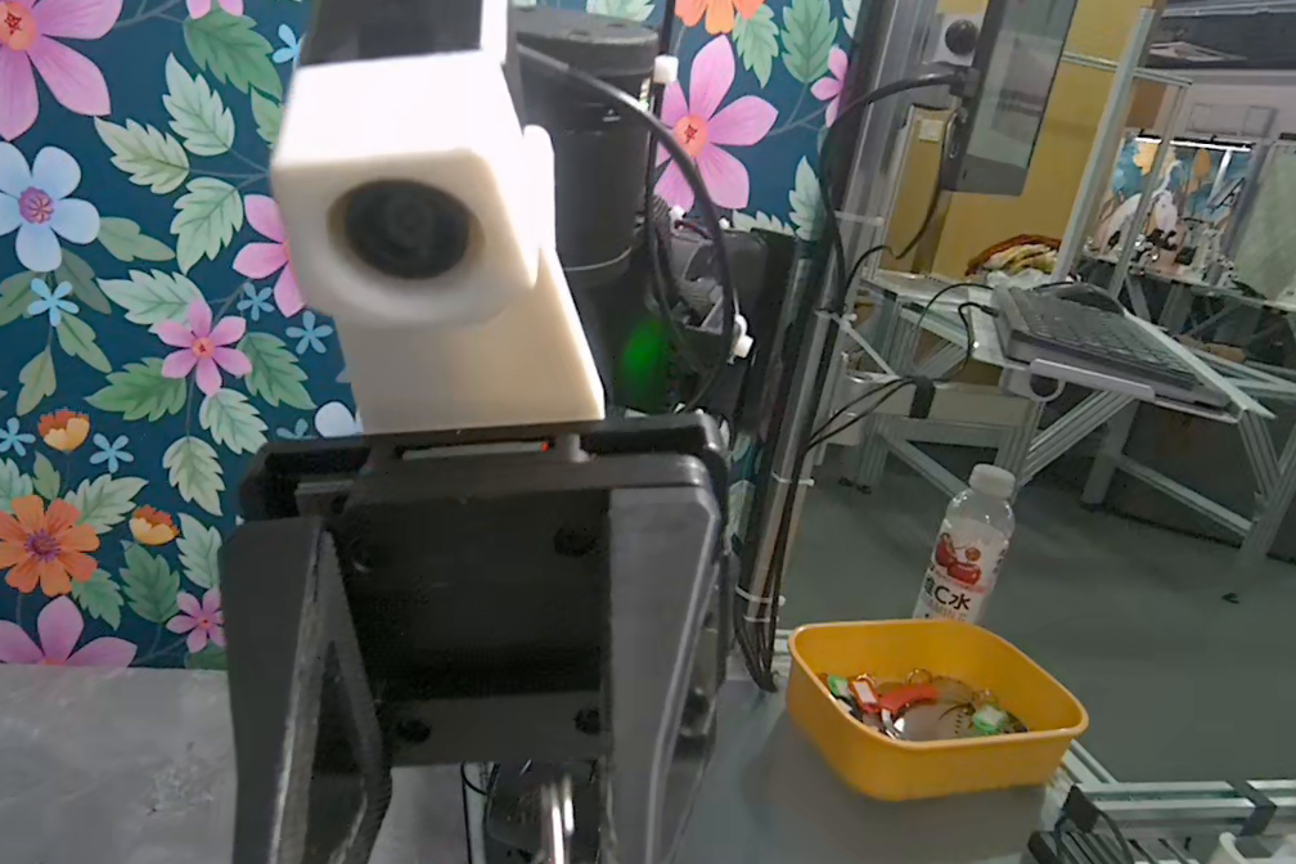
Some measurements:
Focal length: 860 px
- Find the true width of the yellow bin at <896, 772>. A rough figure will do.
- It's about 10 in across.
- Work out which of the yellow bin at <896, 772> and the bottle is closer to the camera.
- Closer: the yellow bin
